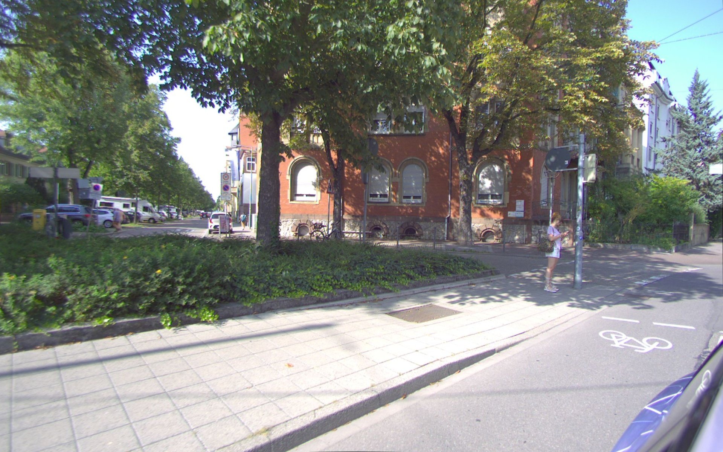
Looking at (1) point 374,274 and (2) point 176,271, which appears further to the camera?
(1) point 374,274

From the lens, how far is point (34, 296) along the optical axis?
3.85 metres

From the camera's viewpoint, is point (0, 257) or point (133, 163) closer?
point (0, 257)

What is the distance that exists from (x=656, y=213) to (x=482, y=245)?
12688 millimetres

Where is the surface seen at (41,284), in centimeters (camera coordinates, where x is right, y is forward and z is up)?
(-343, 407, -66)

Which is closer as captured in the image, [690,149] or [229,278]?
[229,278]

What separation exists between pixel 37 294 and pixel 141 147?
35.3 m

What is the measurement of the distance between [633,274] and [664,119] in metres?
47.8

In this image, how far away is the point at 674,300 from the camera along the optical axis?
7500 mm

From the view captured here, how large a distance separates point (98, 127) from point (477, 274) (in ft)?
131

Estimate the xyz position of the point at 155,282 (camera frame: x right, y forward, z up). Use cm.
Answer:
(-237, 441, -69)

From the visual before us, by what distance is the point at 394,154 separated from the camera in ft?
73.5

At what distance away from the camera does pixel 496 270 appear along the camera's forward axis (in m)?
9.67

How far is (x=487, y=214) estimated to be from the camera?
2108cm

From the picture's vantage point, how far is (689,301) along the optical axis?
7.31 metres

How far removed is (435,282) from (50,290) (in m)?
6.28

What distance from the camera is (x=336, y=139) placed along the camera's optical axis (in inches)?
294

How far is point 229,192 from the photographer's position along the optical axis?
70.9ft

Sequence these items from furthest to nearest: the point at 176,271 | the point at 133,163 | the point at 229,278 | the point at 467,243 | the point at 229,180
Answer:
the point at 133,163
the point at 229,180
the point at 467,243
the point at 229,278
the point at 176,271

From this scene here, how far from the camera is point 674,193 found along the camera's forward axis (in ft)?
72.3

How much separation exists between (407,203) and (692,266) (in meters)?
13.0

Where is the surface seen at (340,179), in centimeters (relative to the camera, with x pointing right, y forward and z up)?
(-83, 1946, 209)

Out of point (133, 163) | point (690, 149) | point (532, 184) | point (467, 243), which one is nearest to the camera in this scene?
point (467, 243)
